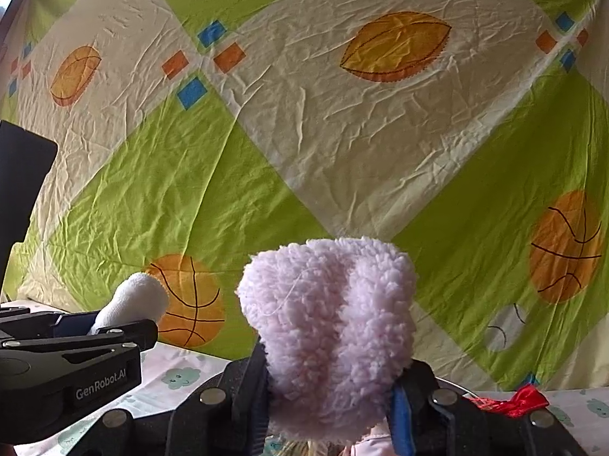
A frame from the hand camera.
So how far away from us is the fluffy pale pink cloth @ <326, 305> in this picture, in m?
0.101 metres
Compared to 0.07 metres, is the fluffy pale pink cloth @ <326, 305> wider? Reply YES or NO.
NO
